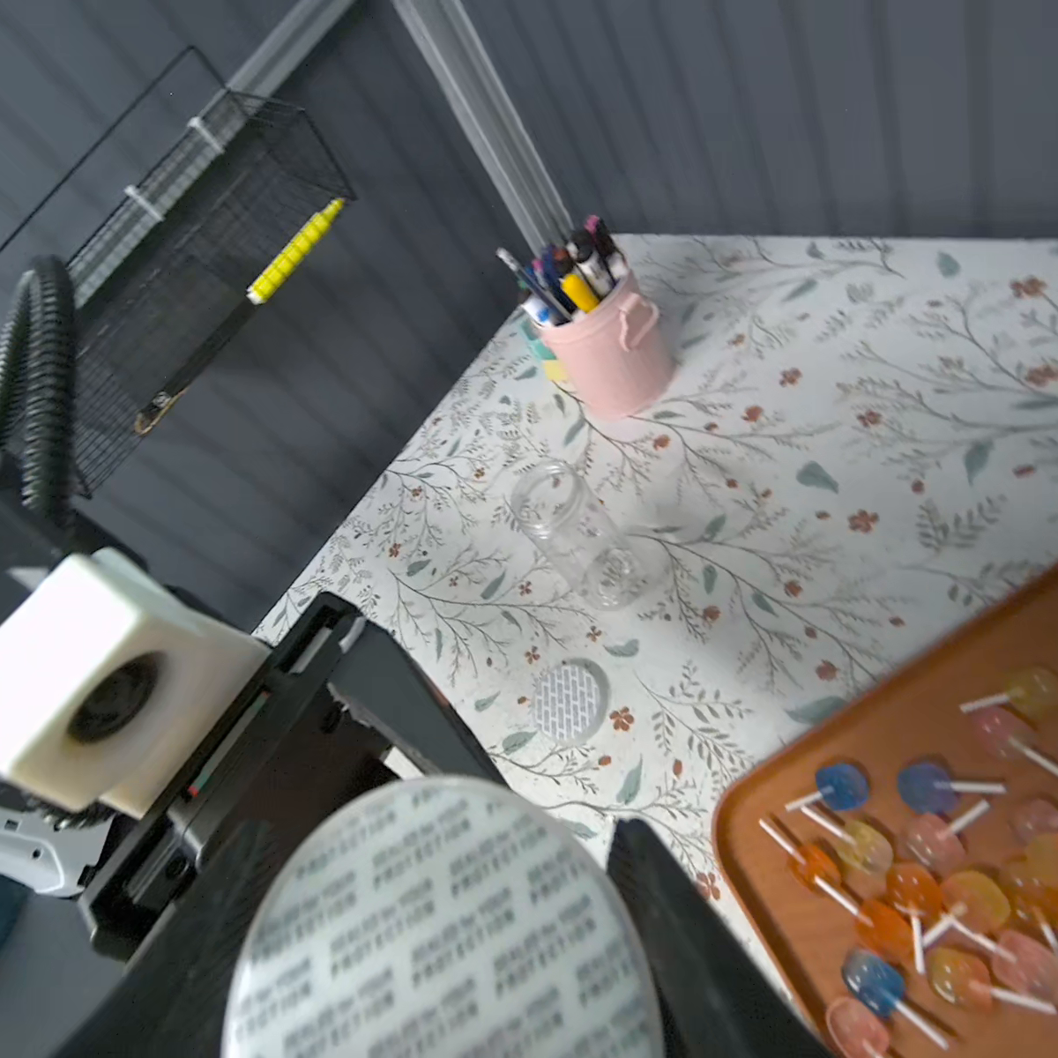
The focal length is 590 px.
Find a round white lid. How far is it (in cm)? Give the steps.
Position in the image: (439, 935)
Edges: (255, 917), (628, 917)
Span in pixels = 628 - 255 = 373 px
Physical span ≈ 4.5 cm
Depth = focal length · physical span / span in pixels = 590 · 4.5 / 373 = 7.1 cm
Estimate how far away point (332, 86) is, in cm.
65.1
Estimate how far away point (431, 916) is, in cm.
7.1
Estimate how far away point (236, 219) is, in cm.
63.7
